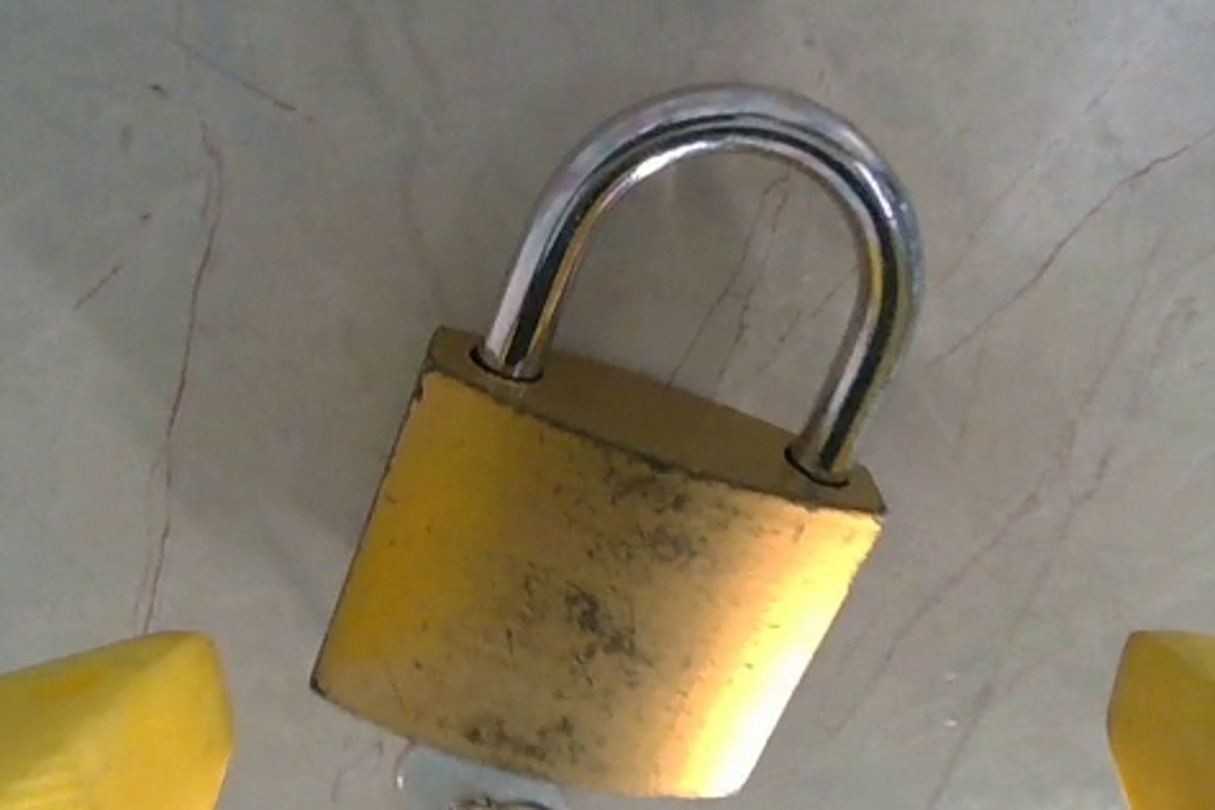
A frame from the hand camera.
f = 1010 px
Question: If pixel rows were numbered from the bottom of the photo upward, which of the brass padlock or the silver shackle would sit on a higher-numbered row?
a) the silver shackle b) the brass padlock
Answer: a

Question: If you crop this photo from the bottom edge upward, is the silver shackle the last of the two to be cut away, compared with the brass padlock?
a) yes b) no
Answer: a

